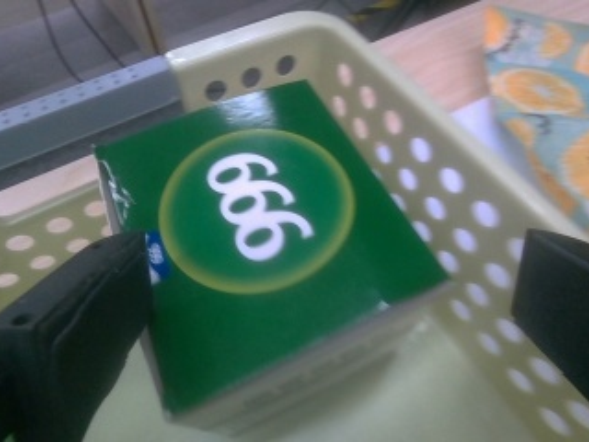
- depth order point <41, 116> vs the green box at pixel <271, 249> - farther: point <41, 116>
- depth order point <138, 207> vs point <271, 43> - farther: point <271, 43>
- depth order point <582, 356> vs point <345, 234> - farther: point <345, 234>
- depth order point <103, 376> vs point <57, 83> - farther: point <57, 83>
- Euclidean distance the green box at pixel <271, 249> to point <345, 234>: 0.020 m
